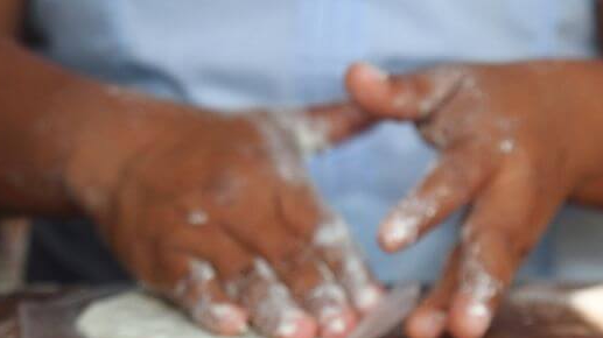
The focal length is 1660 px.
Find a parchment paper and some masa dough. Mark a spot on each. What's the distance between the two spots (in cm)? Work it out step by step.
Parchment paper: at (67, 308), depth: about 77.5 cm
Masa dough: at (174, 331), depth: about 72.8 cm
Difference in the image plane: about 5.8 cm
Depth difference = 77.5 - 72.8 = 4.7 cm
Total distance = sqrt(difference in the image plane^2 + depth difference^2) = sqrt(5.8^2 + 4.7^2) = 7.5 cm
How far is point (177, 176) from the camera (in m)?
0.742
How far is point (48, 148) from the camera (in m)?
0.780
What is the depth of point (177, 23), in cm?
84.7
